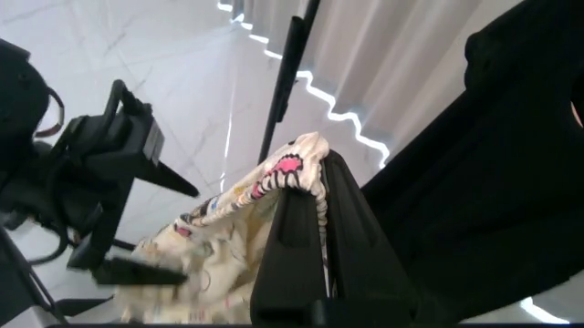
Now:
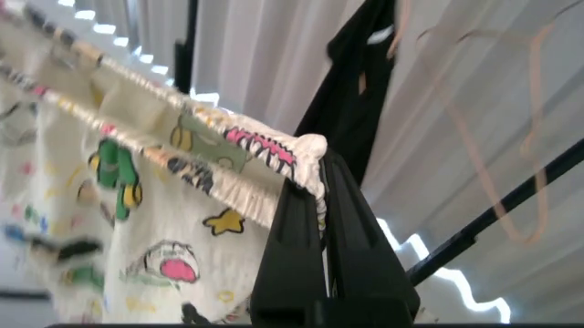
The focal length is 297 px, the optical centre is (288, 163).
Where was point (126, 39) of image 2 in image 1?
[231, 6]
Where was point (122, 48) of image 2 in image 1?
[226, 13]
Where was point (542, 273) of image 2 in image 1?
out of view
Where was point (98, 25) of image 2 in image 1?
out of view
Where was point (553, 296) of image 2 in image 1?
out of view
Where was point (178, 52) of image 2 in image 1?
[294, 28]
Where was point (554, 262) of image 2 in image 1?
out of view
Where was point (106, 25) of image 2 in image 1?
out of view
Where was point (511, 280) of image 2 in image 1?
out of view
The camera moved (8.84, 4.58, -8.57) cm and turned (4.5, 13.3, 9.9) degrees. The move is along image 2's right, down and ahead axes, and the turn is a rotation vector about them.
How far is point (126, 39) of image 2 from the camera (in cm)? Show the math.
In image 1: (231, 6)
Lens distortion: small
Corrected for the turn = (231, 6) rotated by (-4.5, -13.3, -9.9) degrees = (132, 41)
Parallax in x = 132 − 126 = 6 px, too small to triangulate
Depth ≈ 164.5 cm
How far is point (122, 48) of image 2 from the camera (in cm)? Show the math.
In image 1: (226, 13)
Lens distortion: small
Corrected for the turn = (226, 13) rotated by (-4.5, -13.3, -9.9) degrees = (128, 49)
Parallax in x = 128 − 122 = 6 px, too small to triangulate
Depth ≈ 170.3 cm
